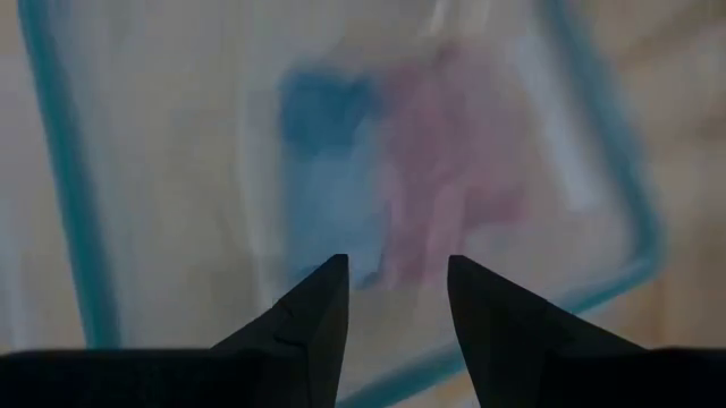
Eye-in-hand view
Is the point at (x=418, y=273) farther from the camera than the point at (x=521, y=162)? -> no
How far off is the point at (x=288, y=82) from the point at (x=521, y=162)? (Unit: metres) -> 0.162 metres
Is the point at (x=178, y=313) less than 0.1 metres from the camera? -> no
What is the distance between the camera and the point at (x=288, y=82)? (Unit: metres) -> 0.209 metres
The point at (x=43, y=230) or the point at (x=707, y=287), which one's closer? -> the point at (x=43, y=230)
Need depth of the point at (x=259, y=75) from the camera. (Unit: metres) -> 0.204 metres
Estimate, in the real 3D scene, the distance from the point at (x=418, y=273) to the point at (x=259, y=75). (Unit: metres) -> 0.143 metres
